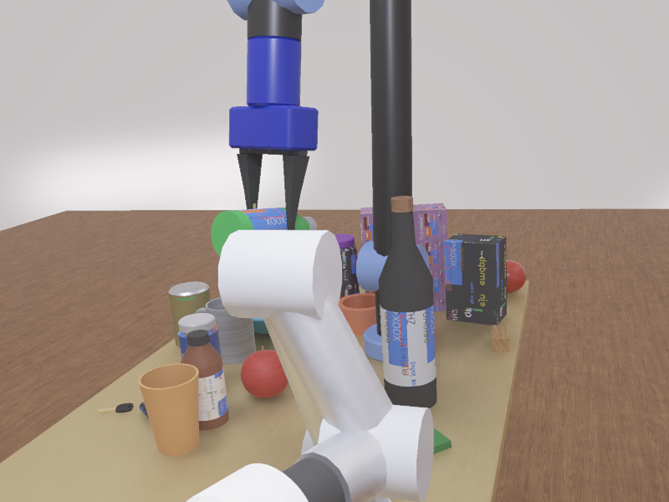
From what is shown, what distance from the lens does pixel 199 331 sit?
0.948 m

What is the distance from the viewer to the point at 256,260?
492 millimetres

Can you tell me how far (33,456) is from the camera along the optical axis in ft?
2.991

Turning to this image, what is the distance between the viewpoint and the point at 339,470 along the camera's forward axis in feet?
1.482

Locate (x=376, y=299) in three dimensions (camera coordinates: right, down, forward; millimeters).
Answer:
(71, 81, 1135)

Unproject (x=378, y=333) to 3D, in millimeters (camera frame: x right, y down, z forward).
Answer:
(75, 140, 1152)

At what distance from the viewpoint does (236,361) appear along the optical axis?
1160mm

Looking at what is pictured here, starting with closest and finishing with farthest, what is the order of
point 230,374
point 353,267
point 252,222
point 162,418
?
1. point 252,222
2. point 162,418
3. point 230,374
4. point 353,267

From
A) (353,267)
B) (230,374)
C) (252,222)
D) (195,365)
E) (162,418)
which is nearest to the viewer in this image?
(252,222)

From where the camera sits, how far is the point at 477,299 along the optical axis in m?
1.251

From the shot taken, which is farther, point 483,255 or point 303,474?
point 483,255

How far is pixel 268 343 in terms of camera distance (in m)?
1.241

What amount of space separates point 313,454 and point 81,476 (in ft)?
1.697

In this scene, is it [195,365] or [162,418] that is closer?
[162,418]

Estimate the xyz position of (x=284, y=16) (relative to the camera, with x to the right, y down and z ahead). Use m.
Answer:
(-0.058, -0.271, 0.781)

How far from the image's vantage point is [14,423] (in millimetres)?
2512

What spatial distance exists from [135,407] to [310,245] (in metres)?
0.660

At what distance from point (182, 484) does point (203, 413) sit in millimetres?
131

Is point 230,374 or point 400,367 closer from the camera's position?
point 400,367

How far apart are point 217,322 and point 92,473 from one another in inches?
13.60

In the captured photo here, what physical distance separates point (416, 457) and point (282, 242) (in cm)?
18.1

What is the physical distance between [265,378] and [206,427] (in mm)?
110

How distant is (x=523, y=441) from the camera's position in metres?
2.156
